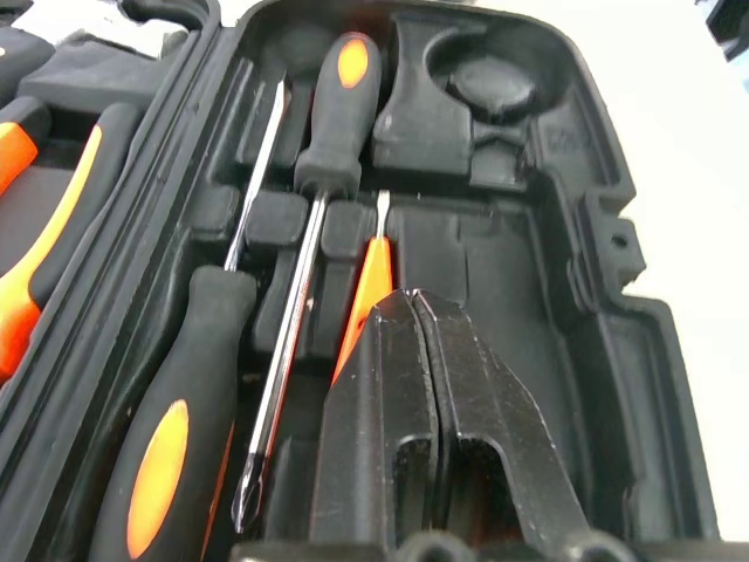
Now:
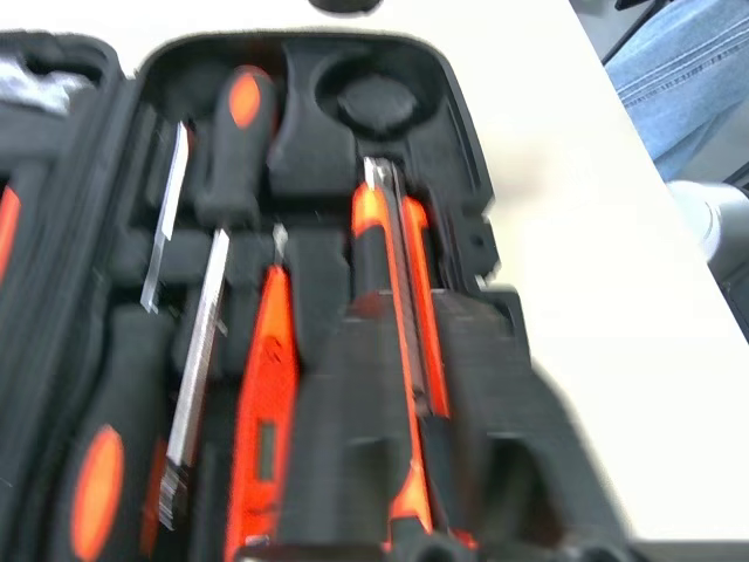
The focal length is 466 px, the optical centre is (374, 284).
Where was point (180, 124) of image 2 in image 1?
[281, 81]
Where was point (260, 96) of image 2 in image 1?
[368, 62]
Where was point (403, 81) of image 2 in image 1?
[522, 65]
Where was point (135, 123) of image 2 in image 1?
[232, 75]
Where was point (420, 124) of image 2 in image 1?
[544, 111]
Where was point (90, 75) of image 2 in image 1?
[189, 25]
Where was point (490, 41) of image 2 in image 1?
[608, 40]
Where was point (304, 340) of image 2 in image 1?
hidden
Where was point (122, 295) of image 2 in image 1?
[203, 257]
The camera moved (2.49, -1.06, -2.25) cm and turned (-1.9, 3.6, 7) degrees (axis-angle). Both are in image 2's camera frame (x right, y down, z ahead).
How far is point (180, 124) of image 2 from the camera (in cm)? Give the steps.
Match in image 1: (281, 81)
Lens distortion: small
With the camera's turn undone = (281, 81) rotated by (1.9, -3.6, -7) degrees = (223, 74)
Shift in y = 74 - 124 = -50 px
Pixels from centre = 74 - 284 = -210 px
Depth = (focal length * move down - pixels from centre * move ahead) / shift = (466 * (-1.06) - (-210) * (-2.25)) / (-50) = (-493.96 - 472.5) / (-50) = -966.46 / (-50) = 19.3 cm
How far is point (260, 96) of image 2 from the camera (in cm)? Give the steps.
Match in image 1: (368, 62)
Lens distortion: small
With the camera's turn undone = (368, 62) rotated by (1.9, -3.6, -7) degrees = (310, 46)
Shift in x = 310 - 260 = 50 px
Pixels from centre = 310 - 374 = -64 px
Depth = (focal length * move right - pixels from centre * move ahead) / shift = (466 * 2.49 - (-64) * (-2.25)) / 50 = (1160.34 - 144) / 50 = 1016.34 / 50 = 20.3 cm
